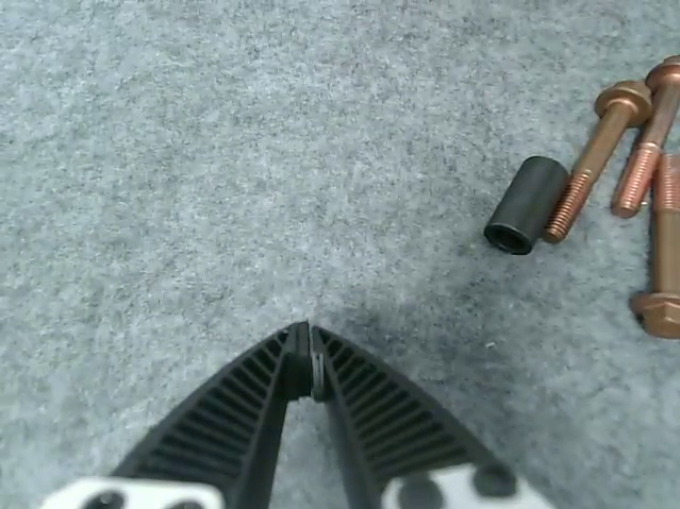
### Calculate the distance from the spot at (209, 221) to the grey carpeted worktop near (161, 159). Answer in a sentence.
The distance of the spot at (209, 221) from the grey carpeted worktop near (161, 159) is about 0.036 meters.

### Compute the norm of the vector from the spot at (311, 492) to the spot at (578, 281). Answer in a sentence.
distance from the spot at (311, 492) to the spot at (578, 281) is roughly 0.118 meters

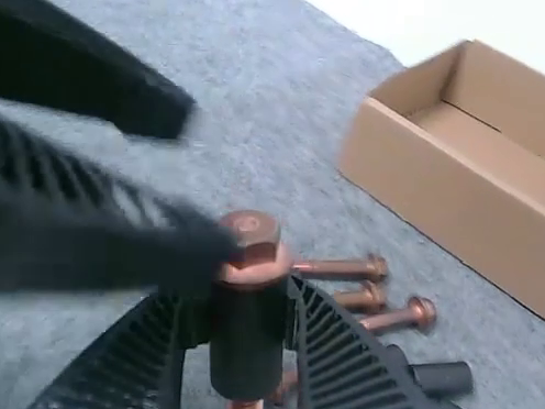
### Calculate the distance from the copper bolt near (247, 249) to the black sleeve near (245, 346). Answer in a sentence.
The distance of the copper bolt near (247, 249) from the black sleeve near (245, 346) is about 0.028 meters.

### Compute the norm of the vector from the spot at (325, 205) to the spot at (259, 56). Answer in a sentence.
distance from the spot at (325, 205) to the spot at (259, 56) is roughly 0.194 meters

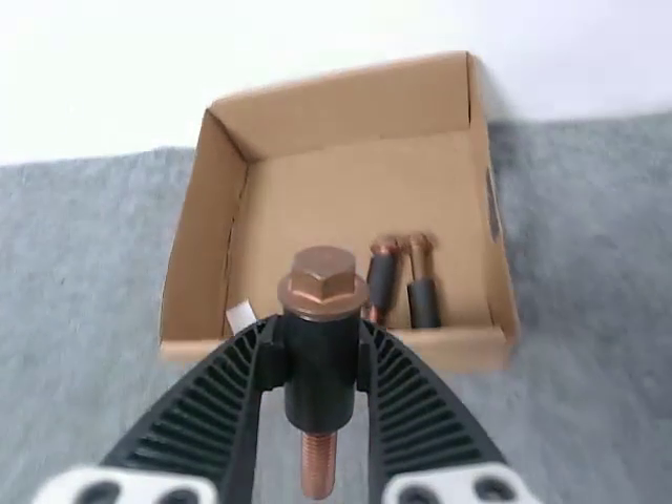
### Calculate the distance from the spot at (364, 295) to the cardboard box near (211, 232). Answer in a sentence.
The distance of the spot at (364, 295) from the cardboard box near (211, 232) is about 0.243 meters.

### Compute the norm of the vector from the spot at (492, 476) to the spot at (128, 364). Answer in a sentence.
distance from the spot at (492, 476) to the spot at (128, 364) is roughly 0.322 meters

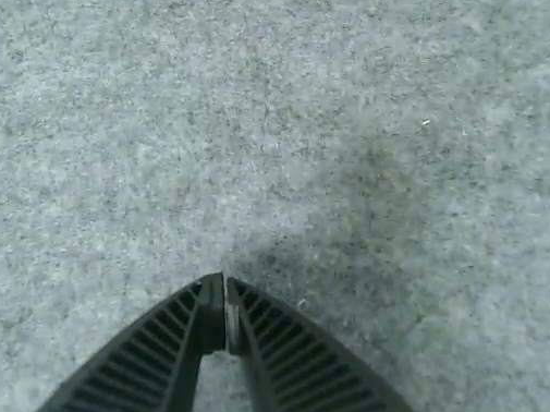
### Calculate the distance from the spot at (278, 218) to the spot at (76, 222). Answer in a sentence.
The distance of the spot at (278, 218) from the spot at (76, 222) is about 0.074 meters.

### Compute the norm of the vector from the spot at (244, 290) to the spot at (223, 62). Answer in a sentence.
distance from the spot at (244, 290) to the spot at (223, 62) is roughly 0.116 meters

